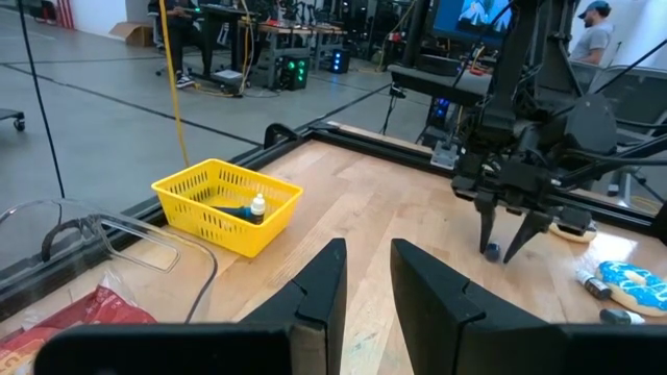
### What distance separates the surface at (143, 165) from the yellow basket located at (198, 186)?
Approximately 2.09 metres.

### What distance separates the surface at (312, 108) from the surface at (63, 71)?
Approximately 2.90 metres.

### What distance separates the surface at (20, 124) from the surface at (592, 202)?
Approximately 3.35 metres.

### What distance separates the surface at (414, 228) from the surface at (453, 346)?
Approximately 0.47 metres.

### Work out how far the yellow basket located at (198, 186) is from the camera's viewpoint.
Approximately 0.46 metres.

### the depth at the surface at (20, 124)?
Approximately 2.42 metres.

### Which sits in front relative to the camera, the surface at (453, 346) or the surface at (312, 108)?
The surface at (453, 346).

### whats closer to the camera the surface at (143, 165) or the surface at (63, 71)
The surface at (143, 165).

